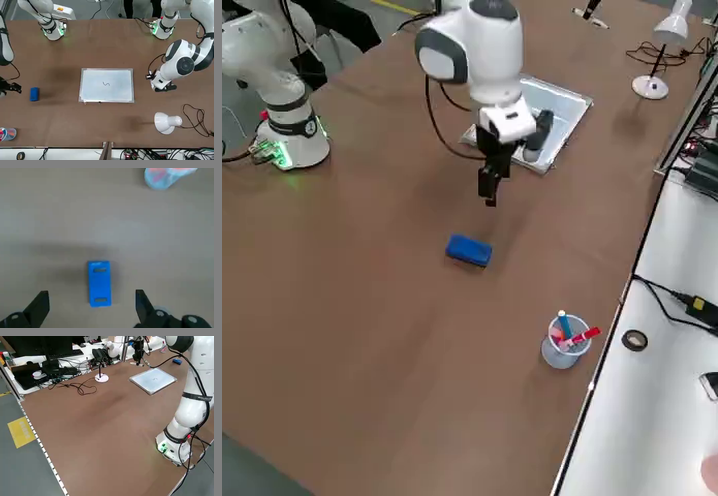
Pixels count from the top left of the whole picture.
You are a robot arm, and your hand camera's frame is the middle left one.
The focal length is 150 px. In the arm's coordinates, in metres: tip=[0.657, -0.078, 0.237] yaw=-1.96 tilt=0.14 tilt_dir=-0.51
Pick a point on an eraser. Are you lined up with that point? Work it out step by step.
Eraser: pixel (100, 282)
Spot straight below the gripper: (96, 264)
Offset right in the image ≈ 0.007 m
Offset up in the image ≈ -0.044 m
Image right, in the arm's axes = (cos(yaw), sin(yaw)) = (cos(-1.96), sin(-1.96)) = (-0.379, -0.925)
Image up, in the arm's axes = (-sin(yaw), cos(yaw)) = (0.925, -0.379)
Move = offset right × image right + offset up × image up = 0.007 × (-0.379, -0.925) + (-0.044) × (0.925, -0.379) = (-0.043, 0.010) m
New position = tip + move = (0.657, -0.078) + (-0.043, 0.010) = (0.614, -0.068) m
Length of the move = √((-0.043)² + 0.010²) = 0.044 m
Lined up (within 0.02 m)? 0.044 ≥ 0.02, so no
